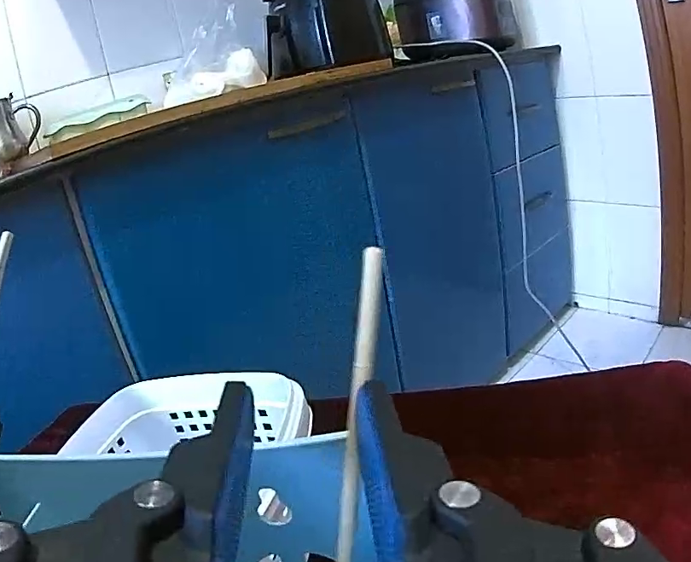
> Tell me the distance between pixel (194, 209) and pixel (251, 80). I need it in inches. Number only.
15.3
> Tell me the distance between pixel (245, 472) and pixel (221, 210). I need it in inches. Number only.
24.9
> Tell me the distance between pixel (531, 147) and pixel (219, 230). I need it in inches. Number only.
34.0
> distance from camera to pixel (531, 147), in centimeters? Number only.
122.0
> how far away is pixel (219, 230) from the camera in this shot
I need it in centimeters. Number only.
70.4
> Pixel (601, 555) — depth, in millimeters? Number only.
65
